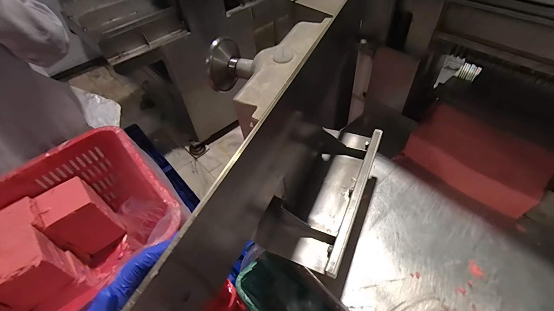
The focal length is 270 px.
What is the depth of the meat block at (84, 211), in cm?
62.5
